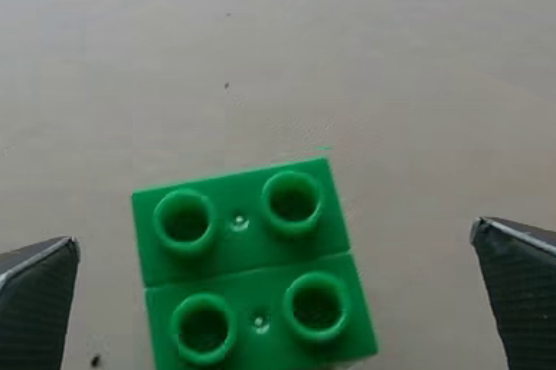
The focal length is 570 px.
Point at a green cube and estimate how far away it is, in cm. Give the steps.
Location: (255, 297)
Opposite edges: (146, 296), (352, 258)
Apparent span = √((352 − 146)² + (296 − 258)²) = 209 px
Physical span ≈ 3.3 cm
Depth = focal length × physical span ÷ apparent span = 570 × 3.3 ÷ 209 = 9.0 cm
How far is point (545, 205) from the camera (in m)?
0.12
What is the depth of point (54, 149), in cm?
14.0
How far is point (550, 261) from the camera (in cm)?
7.7
